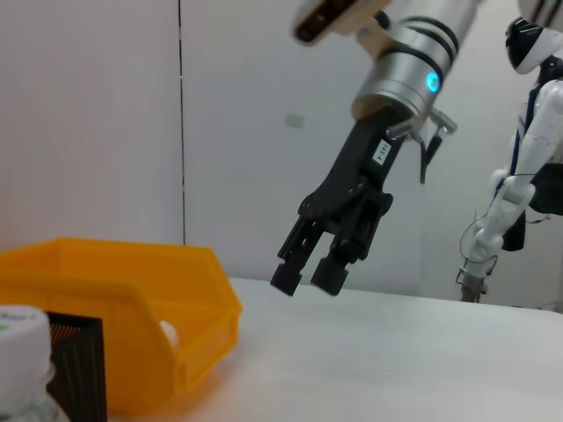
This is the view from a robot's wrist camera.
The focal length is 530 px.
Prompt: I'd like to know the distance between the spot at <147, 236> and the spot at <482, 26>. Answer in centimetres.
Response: 203.4

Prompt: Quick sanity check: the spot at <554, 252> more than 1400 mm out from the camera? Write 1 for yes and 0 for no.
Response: 1

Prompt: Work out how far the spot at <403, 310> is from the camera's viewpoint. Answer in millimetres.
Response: 733

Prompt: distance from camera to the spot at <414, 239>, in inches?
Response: 32.5

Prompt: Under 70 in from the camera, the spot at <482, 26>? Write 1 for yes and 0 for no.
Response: 0

